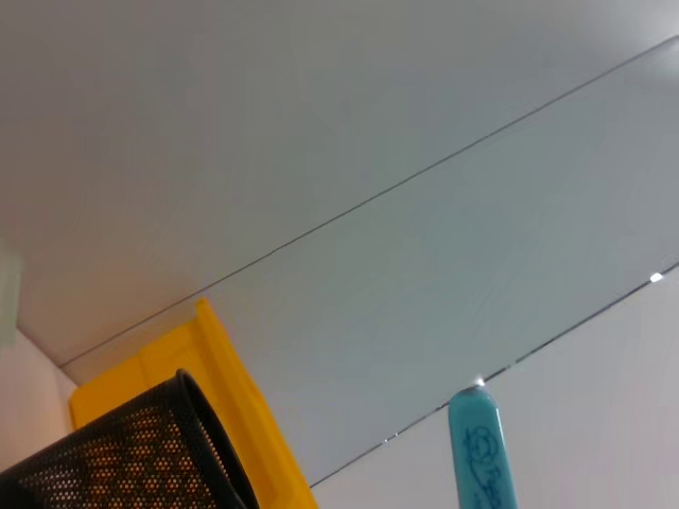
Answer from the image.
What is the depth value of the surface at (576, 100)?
58.9 cm.

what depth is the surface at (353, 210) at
54.6 cm.

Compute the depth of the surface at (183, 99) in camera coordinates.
41.2 cm.

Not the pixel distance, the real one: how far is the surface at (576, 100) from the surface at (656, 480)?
45.7 cm.

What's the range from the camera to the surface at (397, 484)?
80.1 cm.

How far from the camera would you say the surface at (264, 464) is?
38.4 cm.

